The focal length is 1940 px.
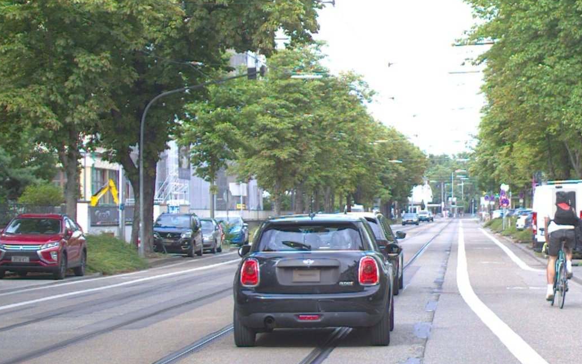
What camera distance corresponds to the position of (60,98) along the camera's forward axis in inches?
2093

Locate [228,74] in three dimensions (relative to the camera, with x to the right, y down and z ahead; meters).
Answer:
(-2.37, -4.01, 73.53)

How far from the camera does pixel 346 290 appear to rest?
65.9 feet

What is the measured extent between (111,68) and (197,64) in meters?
12.1

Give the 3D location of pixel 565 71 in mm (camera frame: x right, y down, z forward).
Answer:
(8919, -3571, 62874)

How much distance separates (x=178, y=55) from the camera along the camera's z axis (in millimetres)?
66036

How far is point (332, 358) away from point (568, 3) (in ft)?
155

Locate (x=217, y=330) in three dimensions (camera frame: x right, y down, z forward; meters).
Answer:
(-0.90, 1.80, 23.72)

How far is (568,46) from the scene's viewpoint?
66.3 metres

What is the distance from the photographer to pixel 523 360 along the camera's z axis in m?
19.0

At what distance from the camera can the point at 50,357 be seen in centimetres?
1991

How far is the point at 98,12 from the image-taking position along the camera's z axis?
173 feet

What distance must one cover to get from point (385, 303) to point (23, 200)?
51.4 metres

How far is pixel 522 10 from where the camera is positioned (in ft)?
251

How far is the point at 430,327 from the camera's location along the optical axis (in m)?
24.0

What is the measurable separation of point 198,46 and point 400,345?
1759 inches
